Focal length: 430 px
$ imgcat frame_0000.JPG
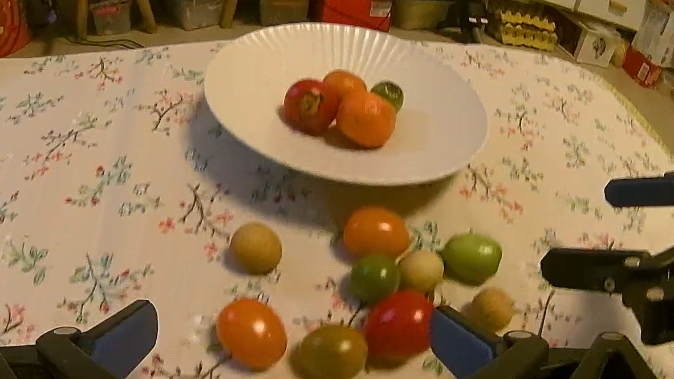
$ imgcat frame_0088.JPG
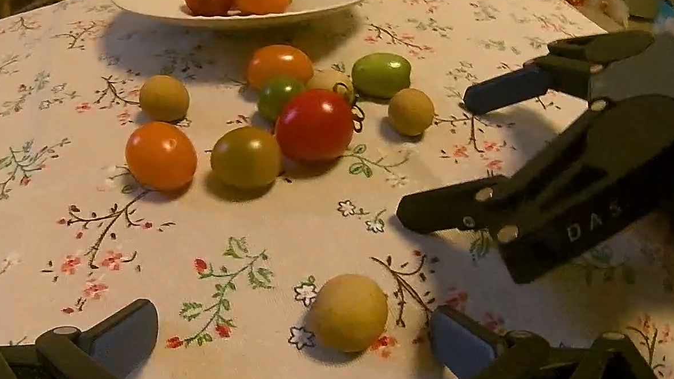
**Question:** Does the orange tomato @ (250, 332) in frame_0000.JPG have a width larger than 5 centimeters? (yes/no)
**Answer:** No.

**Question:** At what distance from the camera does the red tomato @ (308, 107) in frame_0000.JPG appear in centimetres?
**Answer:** In camera coordinates, the red tomato @ (308, 107) in frame_0000.JPG has a depth of 28.6 centimeters.

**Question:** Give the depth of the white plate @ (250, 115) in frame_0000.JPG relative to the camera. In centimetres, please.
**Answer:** Looking through the camera, the white plate @ (250, 115) in frame_0000.JPG is about 28.7 centimeters away.

